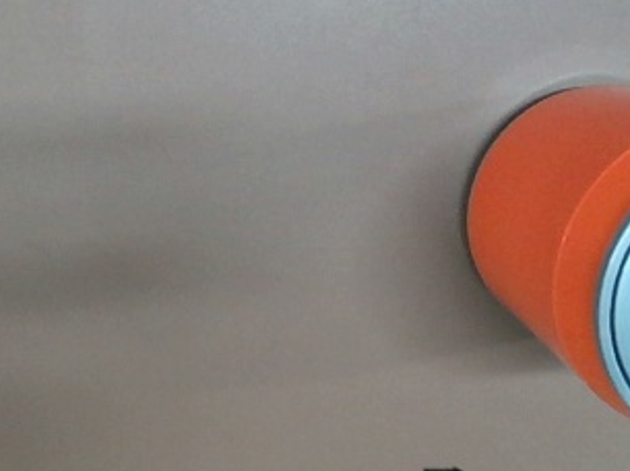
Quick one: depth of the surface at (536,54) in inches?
About 22.5 inches
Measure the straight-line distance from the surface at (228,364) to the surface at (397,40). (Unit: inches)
About 10.6 inches
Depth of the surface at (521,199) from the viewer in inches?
About 19.5 inches
